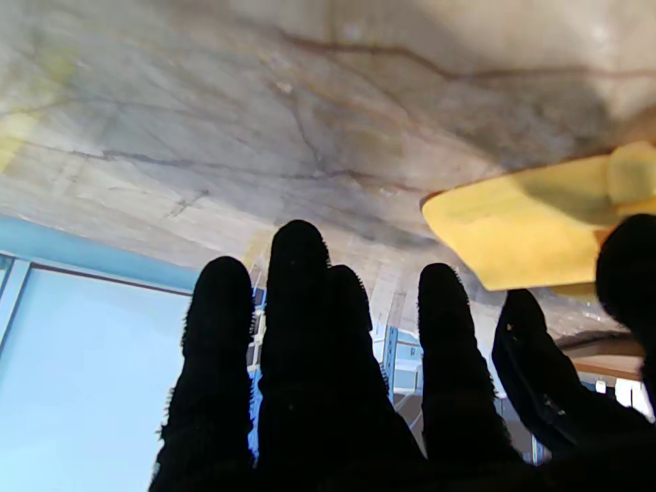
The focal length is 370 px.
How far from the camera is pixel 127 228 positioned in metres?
0.262

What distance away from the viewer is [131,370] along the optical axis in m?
0.335

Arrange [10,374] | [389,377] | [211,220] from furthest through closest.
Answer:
[389,377]
[10,374]
[211,220]

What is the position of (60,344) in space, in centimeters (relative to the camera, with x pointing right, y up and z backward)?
(-20.8, -7.7, -31.4)

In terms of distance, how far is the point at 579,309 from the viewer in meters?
0.202

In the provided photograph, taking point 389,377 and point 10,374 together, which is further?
point 389,377

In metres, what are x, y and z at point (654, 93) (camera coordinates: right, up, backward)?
(0.059, 0.027, -0.060)

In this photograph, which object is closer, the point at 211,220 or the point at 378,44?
the point at 378,44

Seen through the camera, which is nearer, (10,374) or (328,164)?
(328,164)

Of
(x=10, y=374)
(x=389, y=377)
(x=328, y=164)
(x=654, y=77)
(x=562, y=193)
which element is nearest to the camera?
(x=654, y=77)

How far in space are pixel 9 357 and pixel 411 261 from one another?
0.305 metres

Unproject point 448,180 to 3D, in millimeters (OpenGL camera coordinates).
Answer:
(35, 19, -105)

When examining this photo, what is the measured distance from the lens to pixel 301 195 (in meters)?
0.141

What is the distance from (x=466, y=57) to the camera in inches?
2.55

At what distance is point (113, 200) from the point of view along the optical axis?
0.670 ft

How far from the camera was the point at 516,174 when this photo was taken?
0.306ft

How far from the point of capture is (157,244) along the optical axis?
0.289 metres

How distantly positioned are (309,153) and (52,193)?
17.7 centimetres

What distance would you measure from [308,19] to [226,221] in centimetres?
13.8

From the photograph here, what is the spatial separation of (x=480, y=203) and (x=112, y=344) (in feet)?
1.085

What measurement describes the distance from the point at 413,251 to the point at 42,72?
0.143 metres

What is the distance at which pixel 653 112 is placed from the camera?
0.064 meters
